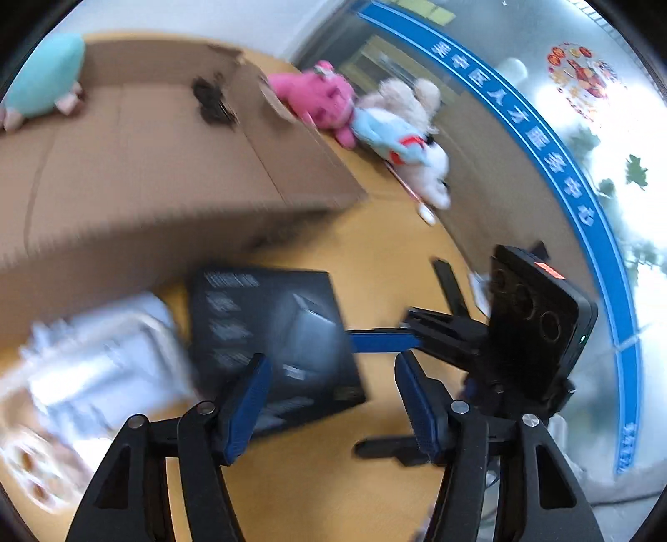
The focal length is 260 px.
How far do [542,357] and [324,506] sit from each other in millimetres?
189

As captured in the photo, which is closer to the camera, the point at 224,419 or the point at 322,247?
the point at 224,419

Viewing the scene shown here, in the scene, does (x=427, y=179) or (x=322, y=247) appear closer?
(x=322, y=247)

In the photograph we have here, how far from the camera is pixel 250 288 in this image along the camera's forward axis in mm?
147

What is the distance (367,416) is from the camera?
207 millimetres

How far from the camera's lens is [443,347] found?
7.24 inches

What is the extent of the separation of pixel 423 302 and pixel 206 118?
405mm

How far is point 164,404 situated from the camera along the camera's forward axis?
0.11 metres

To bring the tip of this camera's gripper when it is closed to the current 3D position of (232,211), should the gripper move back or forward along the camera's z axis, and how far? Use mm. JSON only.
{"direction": "back", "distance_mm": 23}

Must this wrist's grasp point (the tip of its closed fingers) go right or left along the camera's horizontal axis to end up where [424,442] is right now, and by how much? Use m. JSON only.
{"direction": "right", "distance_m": 0.030}

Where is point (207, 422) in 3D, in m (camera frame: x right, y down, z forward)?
(-0.039, 0.042, 0.064)

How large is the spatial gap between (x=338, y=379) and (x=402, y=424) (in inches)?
4.94

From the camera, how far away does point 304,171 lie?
0.24 metres

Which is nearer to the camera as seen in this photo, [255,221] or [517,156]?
[255,221]

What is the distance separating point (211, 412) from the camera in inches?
2.71

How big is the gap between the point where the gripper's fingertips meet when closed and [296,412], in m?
0.04

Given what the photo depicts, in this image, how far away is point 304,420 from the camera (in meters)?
0.13

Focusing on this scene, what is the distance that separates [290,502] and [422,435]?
0.13 metres

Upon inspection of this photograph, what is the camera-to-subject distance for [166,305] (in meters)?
0.14

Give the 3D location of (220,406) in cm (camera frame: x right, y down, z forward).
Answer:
(-3.8, 4.0, 7.3)

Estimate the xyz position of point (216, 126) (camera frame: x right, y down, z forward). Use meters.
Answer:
(-0.148, -0.204, 0.249)

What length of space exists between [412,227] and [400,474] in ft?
1.41

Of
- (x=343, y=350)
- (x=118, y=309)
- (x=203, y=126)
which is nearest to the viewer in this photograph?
(x=118, y=309)

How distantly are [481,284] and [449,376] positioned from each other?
0.36m

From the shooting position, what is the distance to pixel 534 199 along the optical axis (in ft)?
1.60

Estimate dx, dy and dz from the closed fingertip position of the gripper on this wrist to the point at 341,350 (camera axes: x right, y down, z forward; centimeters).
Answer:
(0.5, 0.8, 3.9)

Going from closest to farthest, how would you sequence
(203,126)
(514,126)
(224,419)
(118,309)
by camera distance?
(224,419) < (118,309) < (203,126) < (514,126)
